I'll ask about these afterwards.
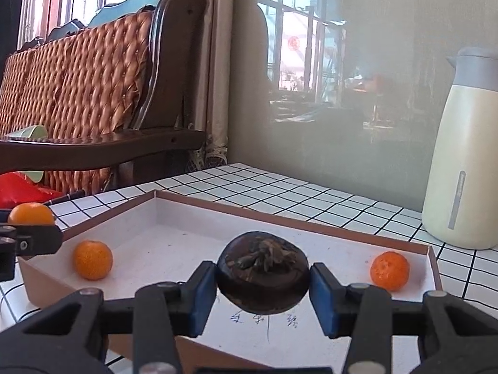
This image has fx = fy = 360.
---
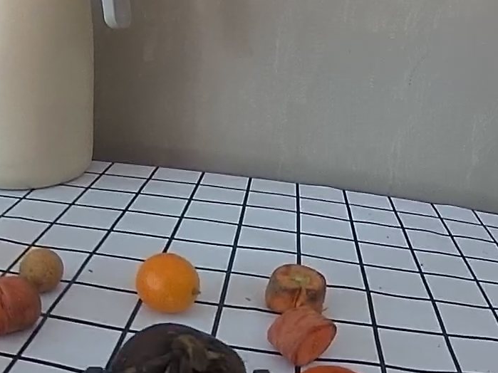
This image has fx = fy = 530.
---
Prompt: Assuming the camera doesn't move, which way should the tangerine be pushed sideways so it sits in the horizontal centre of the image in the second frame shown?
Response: right

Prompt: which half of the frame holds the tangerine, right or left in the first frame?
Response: left

